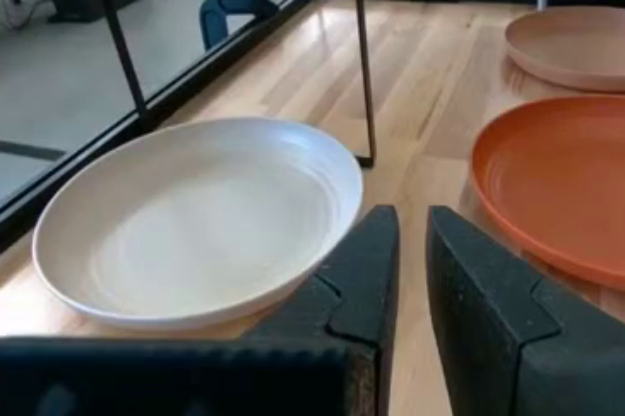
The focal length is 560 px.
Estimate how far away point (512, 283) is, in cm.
7.3
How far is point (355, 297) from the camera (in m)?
0.068
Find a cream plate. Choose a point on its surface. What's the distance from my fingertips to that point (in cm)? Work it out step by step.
Where the fingertips would meet: at (418, 232), depth ≈ 11.0 cm
Cream plate: at (194, 219), depth ≈ 37.7 cm
Ahead = object depth - fingertip depth = 37.7 - 11.0 = 26.7 cm
Right of the fingertips ≈ -12.7 cm
Down from the fingertips ≈ 3.9 cm
Distance = sqrt(ahead^2 + right^2 + down^2) = sqrt(26.7^2 + (-12.7)^2 + 3.9^2) = 29.8 cm
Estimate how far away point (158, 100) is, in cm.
49.3
